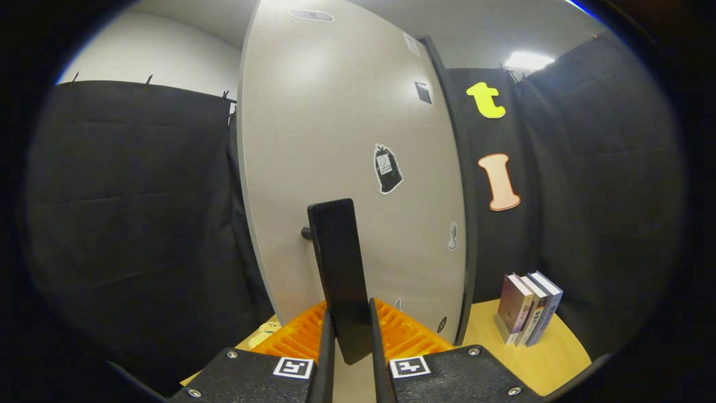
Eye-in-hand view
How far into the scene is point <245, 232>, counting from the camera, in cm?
Around 50.4 centimeters.
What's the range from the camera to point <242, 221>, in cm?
Around 50.9 centimeters.
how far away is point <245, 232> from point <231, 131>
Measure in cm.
Around 34.2 centimeters.
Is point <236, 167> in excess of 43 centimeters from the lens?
Yep.
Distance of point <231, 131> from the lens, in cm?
Around 56.0 centimeters.
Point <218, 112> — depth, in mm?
Around 527 millimeters.
